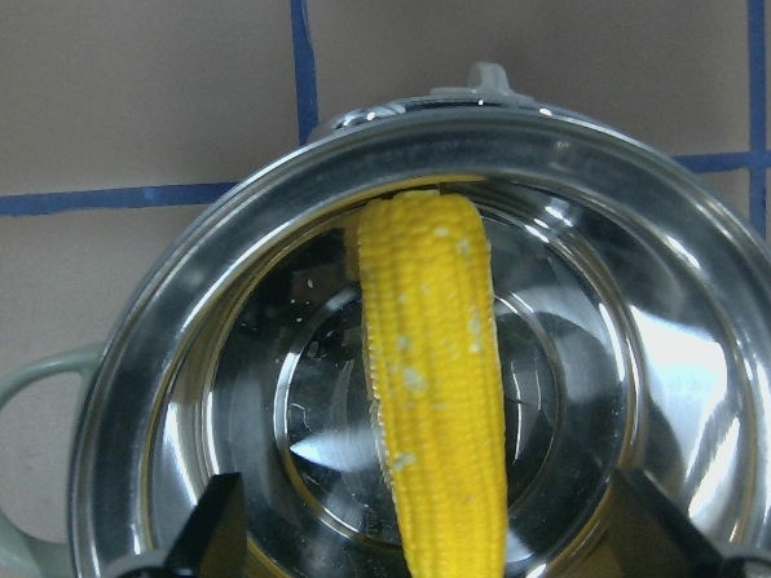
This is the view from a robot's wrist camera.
Question: what in-plane offset gets the end effector aligned with the pot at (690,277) in the wrist cam view
Round it.
Answer: 4 inches to the right, 2 inches up

